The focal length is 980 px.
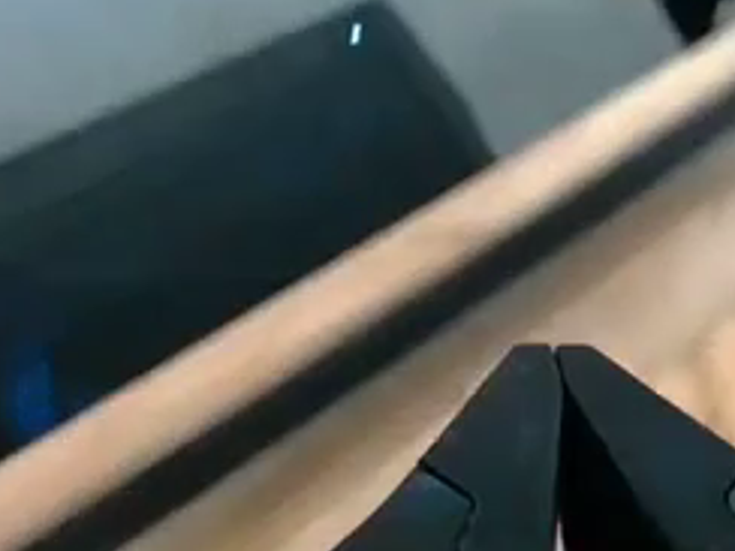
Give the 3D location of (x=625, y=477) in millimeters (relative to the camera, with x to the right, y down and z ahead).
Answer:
(20, 15, 73)

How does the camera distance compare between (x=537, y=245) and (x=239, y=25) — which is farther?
(x=239, y=25)

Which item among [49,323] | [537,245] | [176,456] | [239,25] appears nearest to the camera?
[176,456]

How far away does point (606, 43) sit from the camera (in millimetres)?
1530

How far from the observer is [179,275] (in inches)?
28.95

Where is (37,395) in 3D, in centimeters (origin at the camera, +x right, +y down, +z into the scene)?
(-22.0, 8.0, 69.1)

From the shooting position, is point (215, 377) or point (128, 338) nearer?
point (215, 377)

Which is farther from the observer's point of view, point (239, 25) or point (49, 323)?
point (239, 25)

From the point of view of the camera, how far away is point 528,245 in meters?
0.428

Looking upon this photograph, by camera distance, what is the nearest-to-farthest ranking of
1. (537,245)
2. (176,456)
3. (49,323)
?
(176,456) < (537,245) < (49,323)

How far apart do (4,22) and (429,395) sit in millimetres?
1049

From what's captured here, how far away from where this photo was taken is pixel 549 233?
1.418 feet

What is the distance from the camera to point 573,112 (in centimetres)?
148.0

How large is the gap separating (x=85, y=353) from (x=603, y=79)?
1056mm

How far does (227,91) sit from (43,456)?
47.0 centimetres

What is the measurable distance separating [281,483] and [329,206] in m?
0.426

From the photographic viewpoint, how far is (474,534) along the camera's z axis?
0.211 feet

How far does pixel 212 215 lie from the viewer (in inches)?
29.65

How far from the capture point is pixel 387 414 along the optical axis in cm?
39.8

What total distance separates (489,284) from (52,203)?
415 millimetres

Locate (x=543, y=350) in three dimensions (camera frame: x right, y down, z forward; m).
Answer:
(0.019, 0.008, 0.104)

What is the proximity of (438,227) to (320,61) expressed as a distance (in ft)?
1.411

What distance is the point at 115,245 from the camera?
2.387 feet
